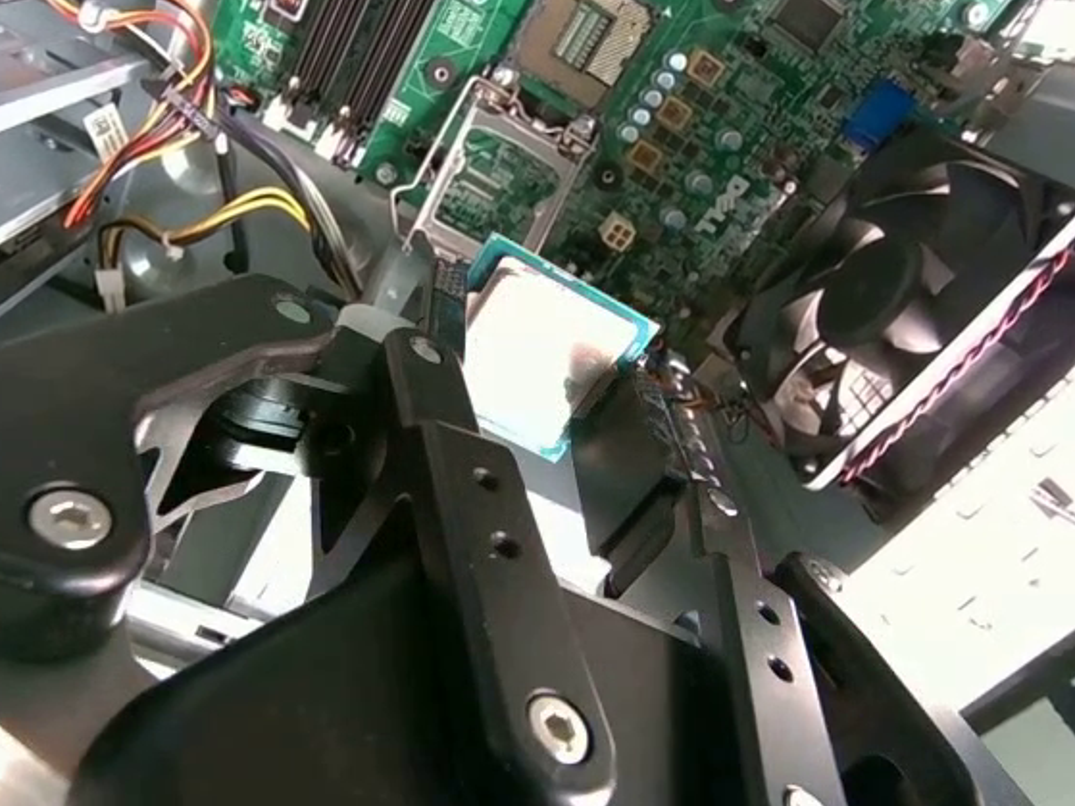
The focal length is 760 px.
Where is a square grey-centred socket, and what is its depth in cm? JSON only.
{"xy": [583, 31], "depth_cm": 27.1}
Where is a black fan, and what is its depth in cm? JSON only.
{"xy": [900, 316], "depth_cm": 20.5}
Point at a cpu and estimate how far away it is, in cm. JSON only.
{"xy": [543, 360], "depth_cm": 15.0}
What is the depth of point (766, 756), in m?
0.073
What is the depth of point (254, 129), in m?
0.288
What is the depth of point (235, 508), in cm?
22.3
